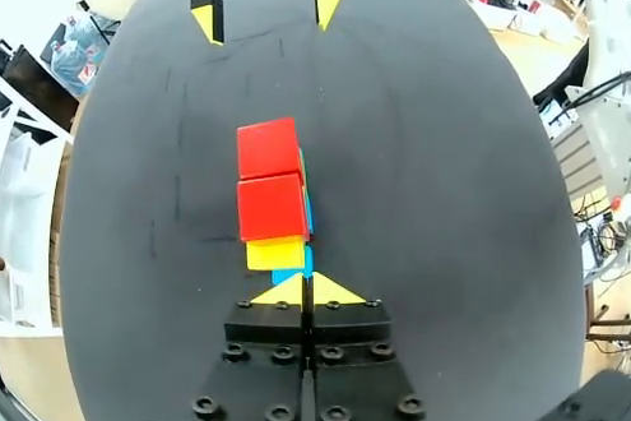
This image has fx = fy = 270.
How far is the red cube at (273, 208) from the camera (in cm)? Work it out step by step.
True span ≈ 3.1 cm
Opposite edges: (239, 211), (304, 206)
Span in the image = √((304 - 239)² + (211 - 206)²) = 65 px
Distance = focal length · true span / span in the image = 270 · 3.1 / 65 = 12.9 cm
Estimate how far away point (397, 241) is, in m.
0.23
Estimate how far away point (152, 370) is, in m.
0.19
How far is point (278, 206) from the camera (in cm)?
12.4
